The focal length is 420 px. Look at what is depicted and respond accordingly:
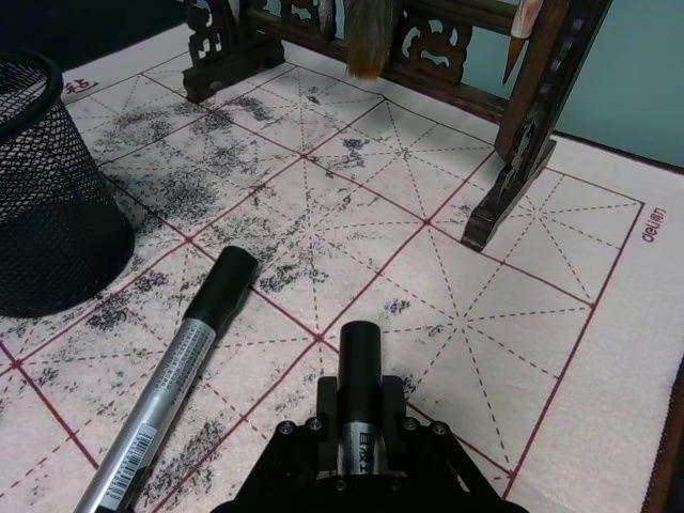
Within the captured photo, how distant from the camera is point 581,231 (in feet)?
0.805

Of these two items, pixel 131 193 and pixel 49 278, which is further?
pixel 131 193

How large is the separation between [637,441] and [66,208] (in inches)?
10.30

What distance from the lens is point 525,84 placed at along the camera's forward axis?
206mm

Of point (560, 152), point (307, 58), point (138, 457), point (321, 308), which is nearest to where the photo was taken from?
point (138, 457)

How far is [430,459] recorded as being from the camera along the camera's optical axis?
12.6cm

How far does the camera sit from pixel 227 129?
312 mm

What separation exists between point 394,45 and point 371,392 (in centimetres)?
19.9

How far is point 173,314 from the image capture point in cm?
21.0

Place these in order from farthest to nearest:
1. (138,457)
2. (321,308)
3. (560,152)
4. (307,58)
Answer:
(307,58) → (560,152) → (321,308) → (138,457)

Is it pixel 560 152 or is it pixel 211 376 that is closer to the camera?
pixel 211 376

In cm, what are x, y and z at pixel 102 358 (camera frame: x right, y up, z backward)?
(-11.1, -4.8, -19.5)

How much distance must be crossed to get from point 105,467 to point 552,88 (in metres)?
0.246

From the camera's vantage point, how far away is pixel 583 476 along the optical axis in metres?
0.161

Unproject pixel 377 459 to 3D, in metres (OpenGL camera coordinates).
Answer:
(0.013, -0.071, -0.148)

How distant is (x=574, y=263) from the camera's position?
0.754ft

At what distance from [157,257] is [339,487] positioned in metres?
0.172

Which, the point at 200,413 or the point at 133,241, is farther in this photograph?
the point at 133,241

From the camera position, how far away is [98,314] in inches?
8.26

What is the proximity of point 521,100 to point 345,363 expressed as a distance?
0.511 ft

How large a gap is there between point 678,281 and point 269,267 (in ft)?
0.711

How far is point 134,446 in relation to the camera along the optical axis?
159 millimetres

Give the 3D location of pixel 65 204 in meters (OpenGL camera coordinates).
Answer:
(-0.122, 0.023, -0.186)
